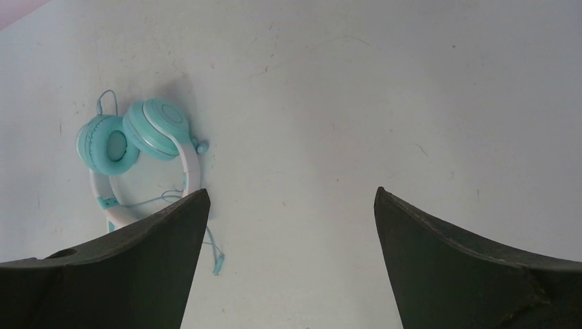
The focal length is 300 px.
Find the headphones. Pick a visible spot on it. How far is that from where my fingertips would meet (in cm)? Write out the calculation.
Where the fingertips would meet: pixel (290, 198), depth ≈ 14.9 cm
Headphones: pixel (150, 130), depth ≈ 37.5 cm
Ahead = object depth - fingertip depth = 37.5 - 14.9 = 22.6 cm
Right of the fingertips ≈ -18.0 cm
Down from the fingertips ≈ -6.0 cm
Straight-line distance = √(ahead² + right² + down²) = √(22.6² + (-18.0)² + (-6.0)²) = 29.5 cm
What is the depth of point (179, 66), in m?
0.458
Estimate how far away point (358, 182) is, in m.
0.354
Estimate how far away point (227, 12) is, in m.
0.437
